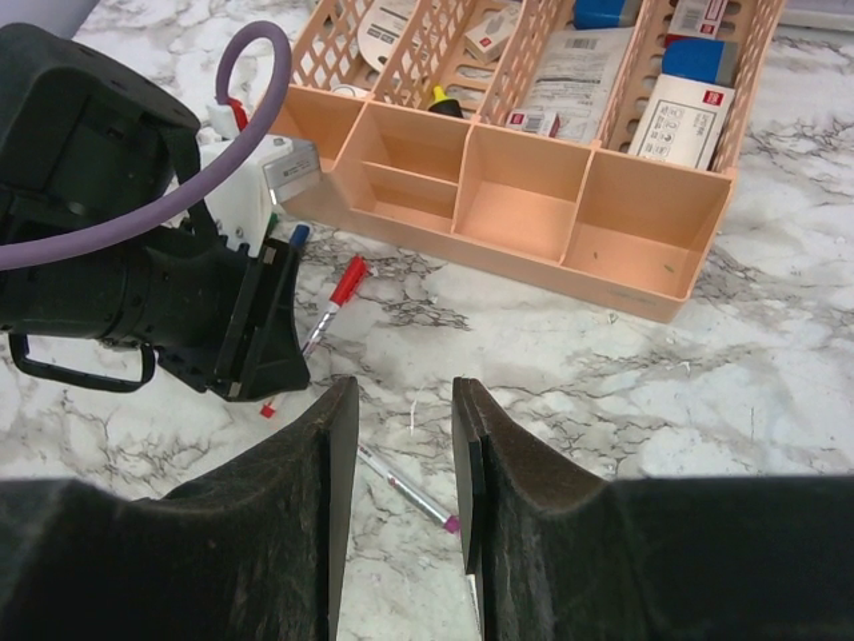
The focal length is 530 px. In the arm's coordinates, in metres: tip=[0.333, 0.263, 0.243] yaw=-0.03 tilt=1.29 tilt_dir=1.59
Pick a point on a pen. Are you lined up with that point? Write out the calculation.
Pen: pixel (378, 464)
Going straight down, the gripper lands at: (475, 478)
Gap right in the picture ≈ -0.064 m
Gap up in the picture ≈ 0.011 m
Picture right, in the arm's axes = (cos(yaw), sin(yaw)) = (cos(-0.03), sin(-0.03)) = (1.000, -0.030)
Picture up, in the arm's axes = (-sin(yaw), cos(yaw)) = (0.030, 1.000)
Move = gap right × picture right + gap up × picture up = -0.064 × (1.000, -0.030) + 0.011 × (0.030, 1.000) = (-0.064, 0.013) m
Target = tip + move = (0.333, 0.263) + (-0.064, 0.013) = (0.269, 0.276) m
Distance to move = √((-0.064)² + 0.013²) = 0.065 m
Lined up (within 0.02 m)? 0.065 ≥ 0.02, so no
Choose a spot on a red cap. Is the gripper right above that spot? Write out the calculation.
Red cap: pixel (356, 270)
Going straight down, the gripper lands at: (475, 478)
Gap right in the picture ≈ -0.084 m
Gap up in the picture ≈ 0.159 m
Picture right, in the arm's axes = (cos(yaw), sin(yaw)) = (cos(-0.03), sin(-0.03)) = (1.000, -0.030)
Picture up, in the arm's axes = (-sin(yaw), cos(yaw)) = (0.030, 1.000)
Move = gap right × picture right + gap up × picture up = -0.084 × (1.000, -0.030) + 0.159 × (0.030, 1.000) = (-0.079, 0.162) m
Target = tip + move = (0.333, 0.263) + (-0.079, 0.162) = (0.254, 0.425) m
Distance to move = √((-0.079)² + 0.162²) = 0.180 m
Lined up (within 0.02 m)? 0.180 ≥ 0.02, so no
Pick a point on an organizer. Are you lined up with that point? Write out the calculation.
Organizer: pixel (594, 223)
Going straight down, the gripper lands at: (475, 478)
Gap right in the picture ≈ 0.101 m
Gap up in the picture ≈ 0.179 m
Picture right, in the arm's axes = (cos(yaw), sin(yaw)) = (cos(-0.03), sin(-0.03)) = (1.000, -0.030)
Picture up, in the arm's axes = (-sin(yaw), cos(yaw)) = (0.030, 1.000)
Move = gap right × picture right + gap up × picture up = 0.101 × (1.000, -0.030) + 0.179 × (0.030, 1.000) = (0.106, 0.176) m
Target = tip + move = (0.333, 0.263) + (0.106, 0.176) = (0.439, 0.439) m
Distance to move = √(0.106² + 0.176²) = 0.205 m
Lined up (within 0.02 m)? 0.205 ≥ 0.02, so no
